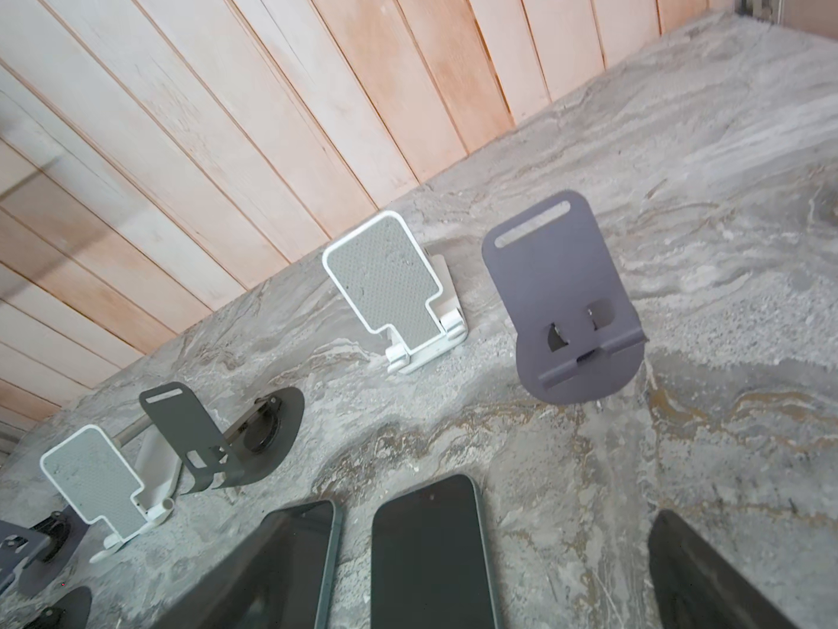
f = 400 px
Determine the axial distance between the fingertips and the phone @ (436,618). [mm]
50 mm
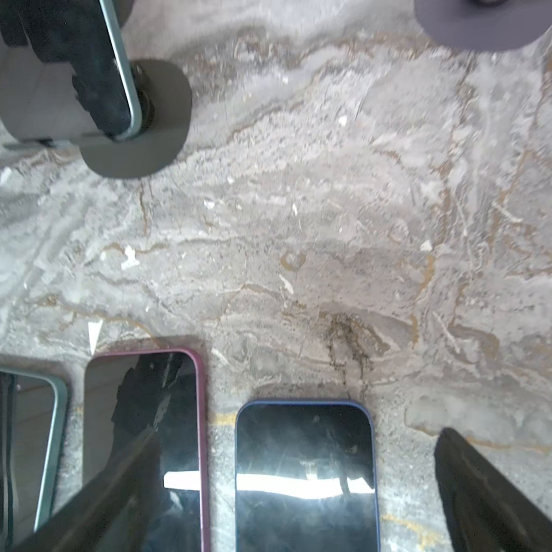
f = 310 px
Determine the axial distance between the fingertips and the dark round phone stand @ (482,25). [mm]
160 mm
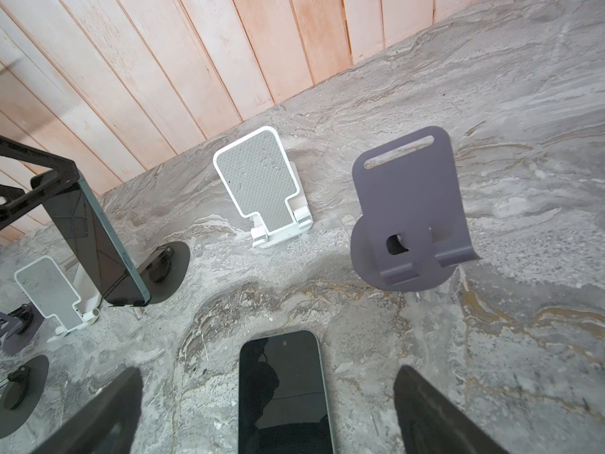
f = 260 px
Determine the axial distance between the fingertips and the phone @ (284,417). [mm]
51 mm
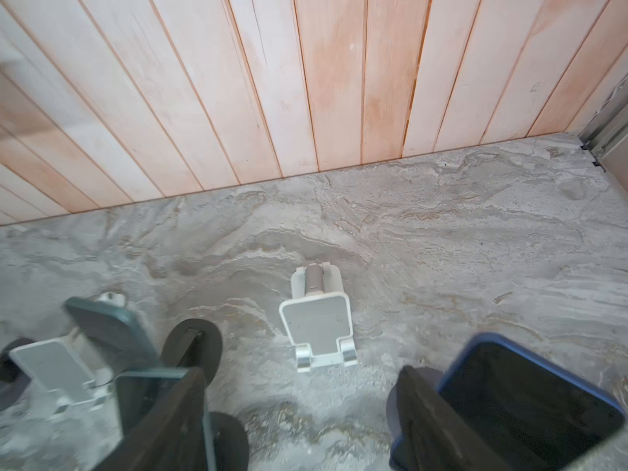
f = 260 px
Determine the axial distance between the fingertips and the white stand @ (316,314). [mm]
129 mm
